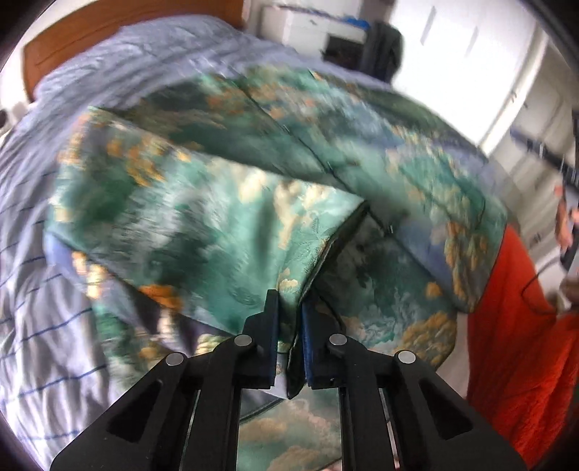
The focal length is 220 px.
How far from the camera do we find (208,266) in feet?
0.449

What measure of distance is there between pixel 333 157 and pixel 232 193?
145 mm

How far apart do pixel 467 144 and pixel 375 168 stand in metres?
0.415

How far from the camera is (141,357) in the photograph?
0.110 meters

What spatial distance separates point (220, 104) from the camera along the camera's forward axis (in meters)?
0.306

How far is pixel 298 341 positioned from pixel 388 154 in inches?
11.22

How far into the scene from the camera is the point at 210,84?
0.335 meters

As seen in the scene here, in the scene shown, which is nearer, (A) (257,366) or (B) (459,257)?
(A) (257,366)

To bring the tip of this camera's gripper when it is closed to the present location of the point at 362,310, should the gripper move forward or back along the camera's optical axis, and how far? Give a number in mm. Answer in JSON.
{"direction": "forward", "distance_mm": 24}

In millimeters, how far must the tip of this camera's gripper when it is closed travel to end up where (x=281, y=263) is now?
24

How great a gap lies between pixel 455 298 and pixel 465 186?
0.225 meters

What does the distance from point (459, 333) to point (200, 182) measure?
271 millimetres

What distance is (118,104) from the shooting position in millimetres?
324

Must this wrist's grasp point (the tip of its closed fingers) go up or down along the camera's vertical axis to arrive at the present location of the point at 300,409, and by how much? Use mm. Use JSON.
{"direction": "down", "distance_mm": 73}

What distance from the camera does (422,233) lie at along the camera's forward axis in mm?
205

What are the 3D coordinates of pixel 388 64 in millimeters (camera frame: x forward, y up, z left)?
(1427, 1623, -930)

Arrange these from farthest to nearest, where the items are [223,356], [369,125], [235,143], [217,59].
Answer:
[217,59], [369,125], [235,143], [223,356]

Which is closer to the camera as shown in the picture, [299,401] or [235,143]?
[299,401]

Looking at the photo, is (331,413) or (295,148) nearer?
(331,413)

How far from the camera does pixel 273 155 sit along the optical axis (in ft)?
0.776

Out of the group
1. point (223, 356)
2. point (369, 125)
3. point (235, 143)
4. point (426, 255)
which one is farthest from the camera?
point (369, 125)

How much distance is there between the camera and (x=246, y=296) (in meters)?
0.130

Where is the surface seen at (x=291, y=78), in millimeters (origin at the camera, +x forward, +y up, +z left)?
(396, 351, -8)

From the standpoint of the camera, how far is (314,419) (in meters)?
0.110

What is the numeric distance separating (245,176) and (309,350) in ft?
0.496

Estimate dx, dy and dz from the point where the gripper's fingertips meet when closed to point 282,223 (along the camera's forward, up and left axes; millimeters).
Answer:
(31, 47, 3)

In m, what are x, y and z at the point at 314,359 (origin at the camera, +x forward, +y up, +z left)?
(0.070, -0.041, -0.010)
